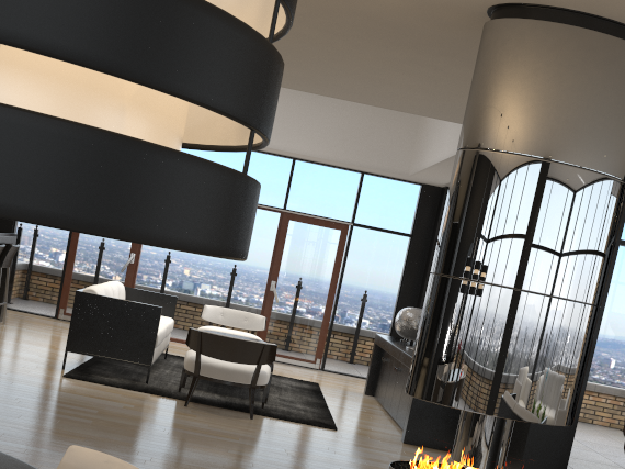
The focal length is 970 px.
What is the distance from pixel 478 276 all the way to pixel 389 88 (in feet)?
9.51

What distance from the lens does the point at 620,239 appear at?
7475mm

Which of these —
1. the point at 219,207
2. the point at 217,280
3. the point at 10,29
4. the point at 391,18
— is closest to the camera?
the point at 10,29

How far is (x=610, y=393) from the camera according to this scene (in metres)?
7.57

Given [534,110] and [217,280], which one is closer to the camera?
[534,110]

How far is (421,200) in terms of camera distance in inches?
520

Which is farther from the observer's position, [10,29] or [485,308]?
[485,308]

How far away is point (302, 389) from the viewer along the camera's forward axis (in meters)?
10.7

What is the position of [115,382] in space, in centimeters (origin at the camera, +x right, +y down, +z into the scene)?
(-177, 133, 855)

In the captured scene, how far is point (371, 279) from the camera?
13251mm

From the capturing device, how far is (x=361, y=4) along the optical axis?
5.08 meters

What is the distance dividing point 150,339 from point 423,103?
3336 mm

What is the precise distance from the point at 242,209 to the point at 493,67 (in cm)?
400

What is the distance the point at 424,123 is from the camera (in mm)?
12257

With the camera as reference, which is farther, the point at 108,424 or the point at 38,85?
the point at 108,424

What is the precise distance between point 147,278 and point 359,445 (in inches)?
296

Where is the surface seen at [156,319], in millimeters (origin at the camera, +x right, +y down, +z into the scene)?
(-1446, 778, 8880)

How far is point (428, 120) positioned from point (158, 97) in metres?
11.5

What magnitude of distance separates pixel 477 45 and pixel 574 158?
3.89 feet

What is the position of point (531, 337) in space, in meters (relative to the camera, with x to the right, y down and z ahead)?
(1.00, 0.48, 4.49)

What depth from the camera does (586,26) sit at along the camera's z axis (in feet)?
14.9

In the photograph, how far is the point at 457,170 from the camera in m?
4.64

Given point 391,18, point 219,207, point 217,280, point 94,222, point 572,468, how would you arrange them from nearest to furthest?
point 94,222
point 219,207
point 391,18
point 572,468
point 217,280
